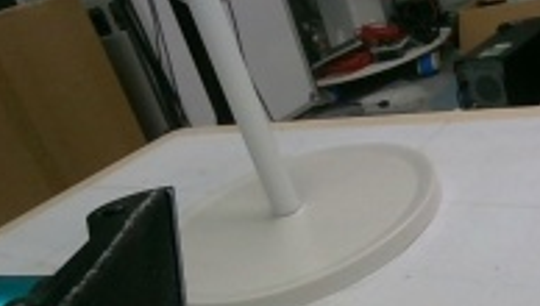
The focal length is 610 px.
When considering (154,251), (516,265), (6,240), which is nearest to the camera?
(154,251)

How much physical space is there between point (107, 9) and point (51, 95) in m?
0.467

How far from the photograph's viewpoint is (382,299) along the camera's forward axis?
0.300 meters

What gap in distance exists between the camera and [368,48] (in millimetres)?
3215

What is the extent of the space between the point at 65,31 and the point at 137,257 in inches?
90.55

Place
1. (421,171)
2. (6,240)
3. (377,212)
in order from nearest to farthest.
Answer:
(377,212) < (421,171) < (6,240)

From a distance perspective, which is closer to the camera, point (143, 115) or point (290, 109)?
point (143, 115)

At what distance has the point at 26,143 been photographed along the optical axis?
2.139 metres

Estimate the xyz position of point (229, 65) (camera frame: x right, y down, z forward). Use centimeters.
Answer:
(-2.3, -5.4, 38.5)

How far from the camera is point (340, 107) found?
3.053m

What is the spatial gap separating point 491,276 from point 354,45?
305.5 cm

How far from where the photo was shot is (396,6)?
3.559 m

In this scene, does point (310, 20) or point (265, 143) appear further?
point (310, 20)

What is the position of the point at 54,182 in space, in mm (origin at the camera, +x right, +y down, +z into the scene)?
(-733, 105, 2198)

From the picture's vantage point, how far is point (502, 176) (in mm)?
374

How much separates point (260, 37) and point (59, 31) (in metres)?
0.887

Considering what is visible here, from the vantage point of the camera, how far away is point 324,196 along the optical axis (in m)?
0.417

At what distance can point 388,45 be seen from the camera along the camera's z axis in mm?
3178

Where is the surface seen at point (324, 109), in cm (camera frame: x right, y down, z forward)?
(28.3, -21.6, 308.3)

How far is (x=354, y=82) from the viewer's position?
3.202 metres

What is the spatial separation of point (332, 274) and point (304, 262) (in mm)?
25

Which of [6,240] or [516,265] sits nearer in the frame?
[516,265]

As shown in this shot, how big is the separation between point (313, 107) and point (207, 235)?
8.667 ft
